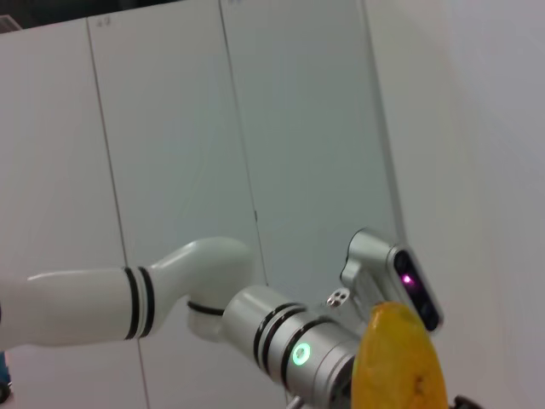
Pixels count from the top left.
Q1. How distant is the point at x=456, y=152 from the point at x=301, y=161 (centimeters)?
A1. They're about 50.2 cm apart.

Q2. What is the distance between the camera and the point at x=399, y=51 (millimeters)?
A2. 1088 mm or so.

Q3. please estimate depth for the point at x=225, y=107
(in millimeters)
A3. About 1355 mm.

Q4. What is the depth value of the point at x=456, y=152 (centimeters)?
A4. The point at x=456, y=152 sits about 91.1 cm away.

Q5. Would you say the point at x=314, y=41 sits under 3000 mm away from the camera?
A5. Yes

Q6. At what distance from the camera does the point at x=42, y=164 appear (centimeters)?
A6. It's about 138.0 cm away.

